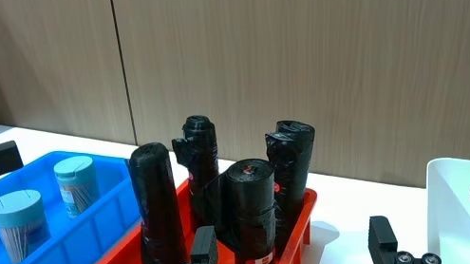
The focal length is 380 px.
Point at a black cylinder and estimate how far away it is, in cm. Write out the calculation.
Pixel: (162, 250)
Edge pixels: (139, 210), (177, 205)
Apparent size = sqrt((177 - 139)**2 + (210 - 205)**2) = 38 px
Physical size ~ 3.7 cm
Distance from the camera = focal length * physical size / apparent size = 380 * 3.7 / 38 = 37.0 cm
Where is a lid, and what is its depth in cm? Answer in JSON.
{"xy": [14, 209], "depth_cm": 41.8}
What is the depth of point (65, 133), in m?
0.82
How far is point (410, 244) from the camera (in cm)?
49.1
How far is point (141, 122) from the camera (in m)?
0.74
